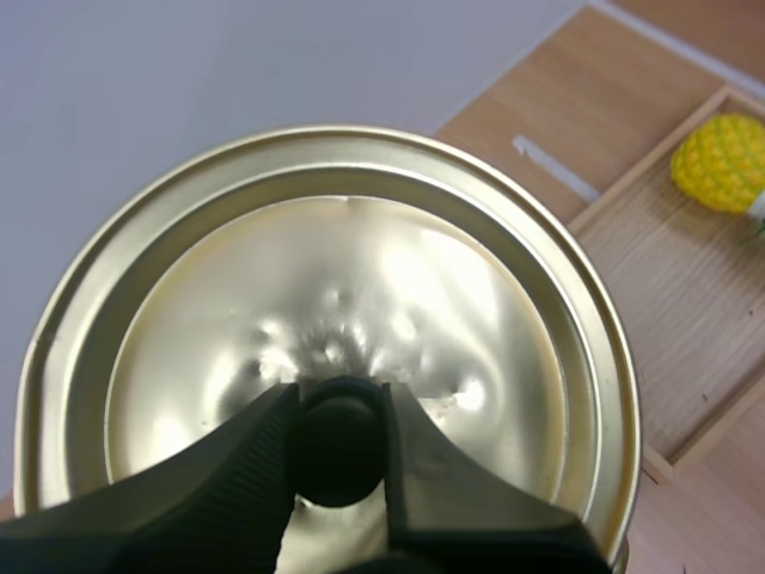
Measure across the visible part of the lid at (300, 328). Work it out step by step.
Physical span ≈ 17.6 cm
Endpoints: (47, 307), (629, 356)
Span in the image = √((629 − 47)² + (356 − 307)²) = 584 px
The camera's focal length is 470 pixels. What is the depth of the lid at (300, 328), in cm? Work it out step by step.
Depth = focal length × physical span ÷ span in the image = 470 × 17.6 ÷ 584 = 14.2 cm
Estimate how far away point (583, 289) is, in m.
0.144
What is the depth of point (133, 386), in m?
0.148
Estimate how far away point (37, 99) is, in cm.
51.3
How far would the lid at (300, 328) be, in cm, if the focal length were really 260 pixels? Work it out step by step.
Depth = focal length × physical span ÷ span in the image = 260 × 17.6 ÷ 584 = 7.8 cm
